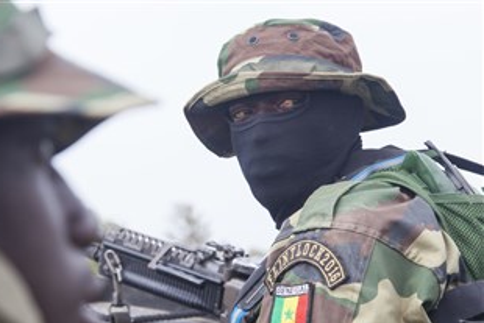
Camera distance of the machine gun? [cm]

The camera depth at the machine gun is 351 centimetres.

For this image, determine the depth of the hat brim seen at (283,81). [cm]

The hat brim seen at (283,81) lies at roughly 311 centimetres from the camera.

